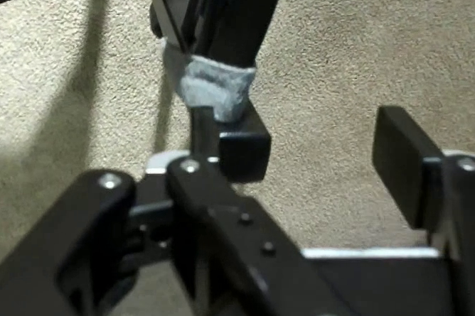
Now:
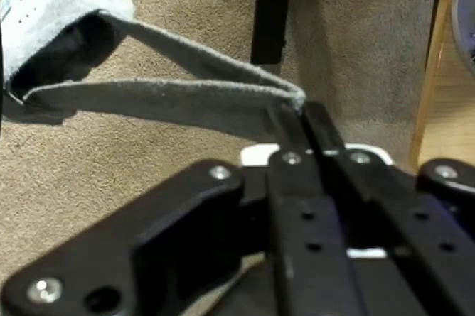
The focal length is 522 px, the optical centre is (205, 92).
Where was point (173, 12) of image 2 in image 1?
out of view
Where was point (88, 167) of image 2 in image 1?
[299, 44]
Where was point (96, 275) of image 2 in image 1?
on the gripper
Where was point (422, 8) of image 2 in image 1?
out of view
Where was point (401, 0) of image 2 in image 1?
out of view
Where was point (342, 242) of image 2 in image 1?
on the gripper
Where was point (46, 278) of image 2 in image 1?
on the gripper
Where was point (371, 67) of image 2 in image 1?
out of view
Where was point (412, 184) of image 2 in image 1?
on the gripper
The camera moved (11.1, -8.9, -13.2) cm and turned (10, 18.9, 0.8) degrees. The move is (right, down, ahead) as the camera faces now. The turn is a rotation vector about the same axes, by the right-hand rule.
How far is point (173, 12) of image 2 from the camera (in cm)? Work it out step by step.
Match in image 1: out of view, so can't triangulate
Depth ~ 125.0 cm
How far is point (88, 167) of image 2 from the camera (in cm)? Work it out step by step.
Match in image 1: (299, 44)
Lens distortion: small
Corrected for the turn = (299, 44) rotated by (-10, -18.9, -0.8) degrees = (125, 136)
Shift in x = 125 - 88 = 37 px
Pixels from centre = 125 - 205 = -80 px
Depth = (focal length * move right - pixels from centre * move ahead) / shift = (522 * 11.1 - (-80) * (-13.2)) / 37 = (5794.2 - 1056) / 37 = 4738.2 / 37 = 128.1 cm
